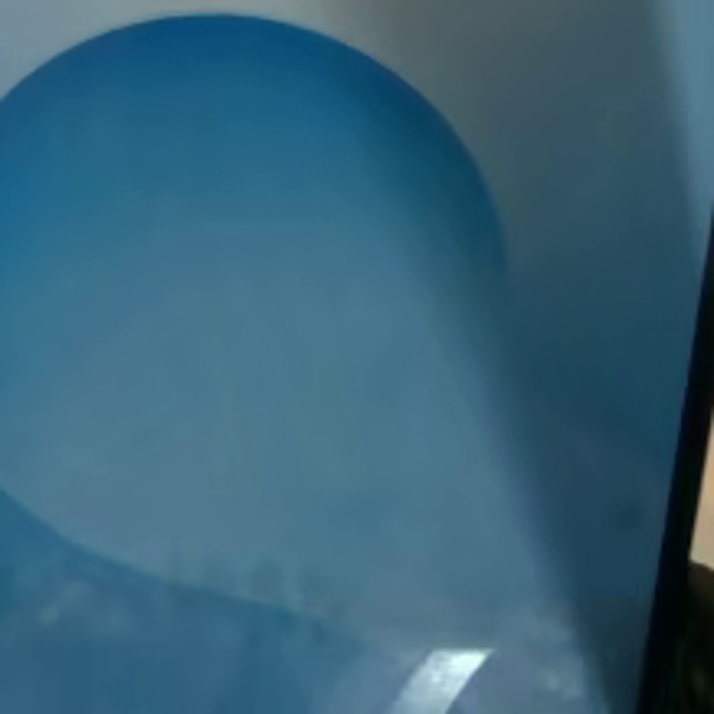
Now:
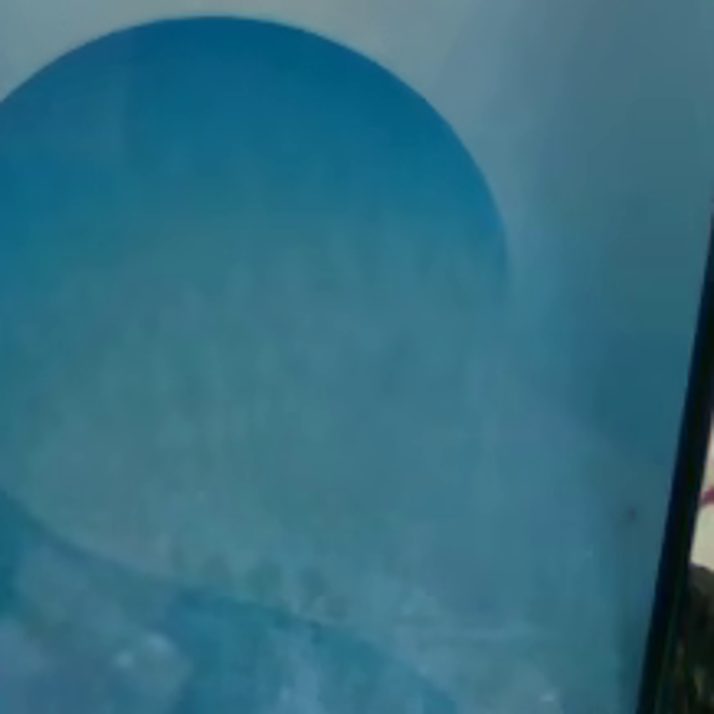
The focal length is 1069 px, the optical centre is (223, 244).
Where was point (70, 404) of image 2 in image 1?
moved
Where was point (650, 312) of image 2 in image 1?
moved
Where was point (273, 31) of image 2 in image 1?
moved
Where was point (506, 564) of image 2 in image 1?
moved
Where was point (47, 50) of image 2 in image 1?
moved
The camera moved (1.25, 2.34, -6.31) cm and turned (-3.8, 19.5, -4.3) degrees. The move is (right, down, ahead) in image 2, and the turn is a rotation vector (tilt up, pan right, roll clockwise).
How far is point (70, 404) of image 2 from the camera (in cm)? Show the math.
Match in image 1: it moved, so can't triangulate
Estimated depth ≈ 8.0 cm
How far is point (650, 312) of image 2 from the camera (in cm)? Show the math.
Match in image 1: it moved, so can't triangulate
Estimated depth ≈ 7.6 cm
